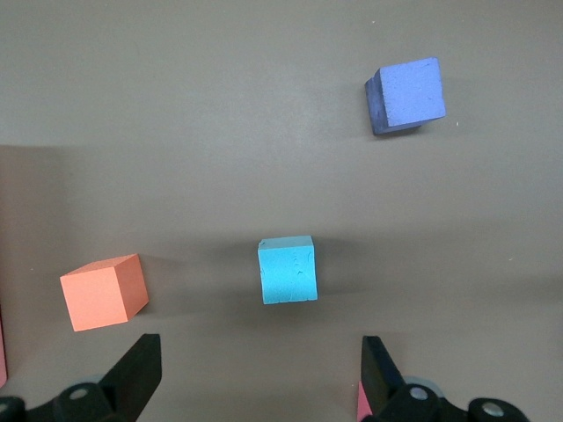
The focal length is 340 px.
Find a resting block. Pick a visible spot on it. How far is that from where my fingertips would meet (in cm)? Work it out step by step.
Where the fingertips would meet: at (262, 343), depth ≈ 16.4 cm
Resting block: at (403, 92), depth ≈ 33.4 cm
Forward = object depth - fingertip depth = 33.4 - 16.4 = 17.0 cm
Right of the fingertips ≈ 12.7 cm
Down from the fingertips ≈ -18.2 cm
Total distance = √(forward² + right² + down²) = √(17.0² + 12.7² + (-18.2)²) = 28.0 cm
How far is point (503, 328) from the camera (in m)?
0.424
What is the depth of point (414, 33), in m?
0.383
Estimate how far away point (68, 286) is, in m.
0.355
